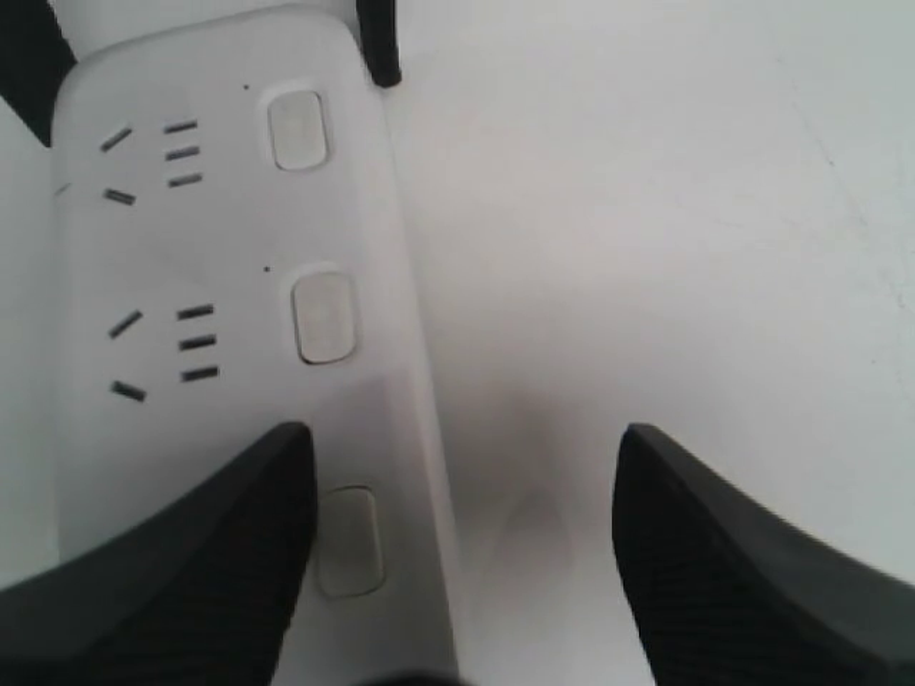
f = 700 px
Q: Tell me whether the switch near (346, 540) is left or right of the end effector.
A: left
